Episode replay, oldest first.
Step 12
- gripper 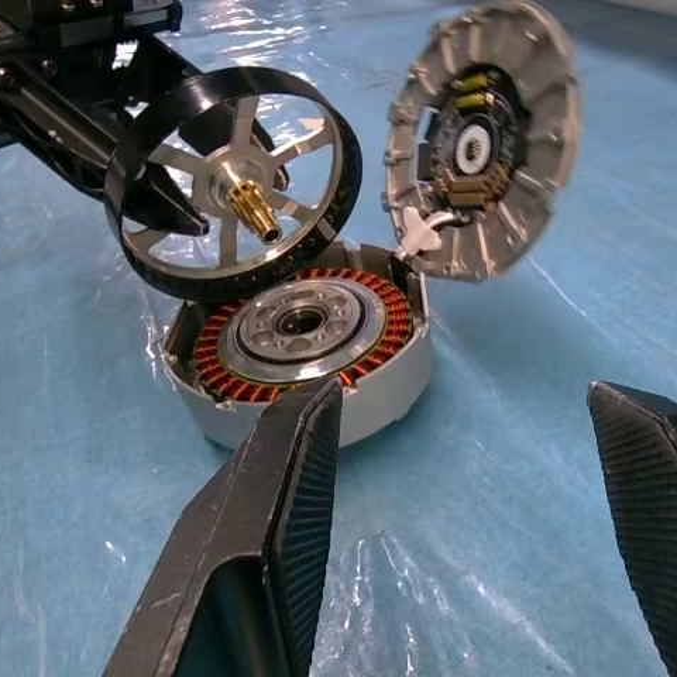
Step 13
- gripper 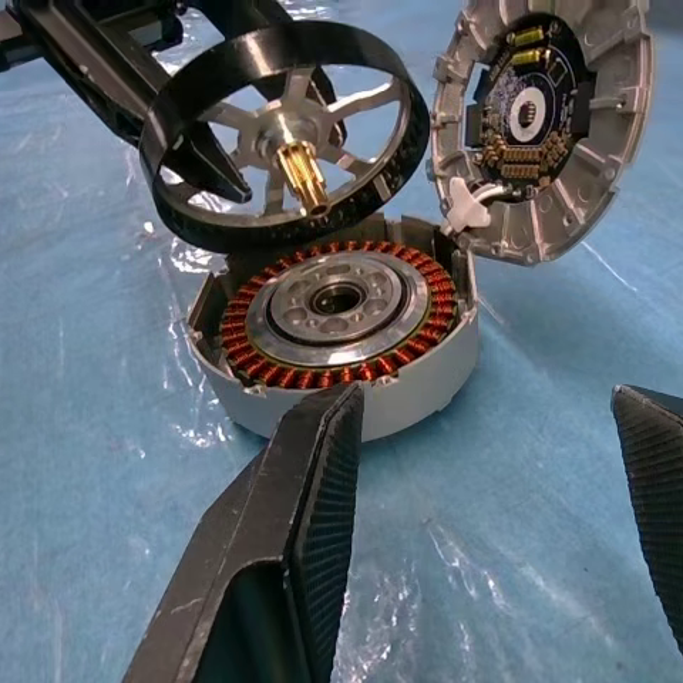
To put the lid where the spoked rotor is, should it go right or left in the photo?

Left

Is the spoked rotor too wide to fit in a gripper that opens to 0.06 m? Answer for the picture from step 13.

Yes

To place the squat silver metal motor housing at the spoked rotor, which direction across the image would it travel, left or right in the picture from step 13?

Left

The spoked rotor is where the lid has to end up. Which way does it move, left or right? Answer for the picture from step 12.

Left

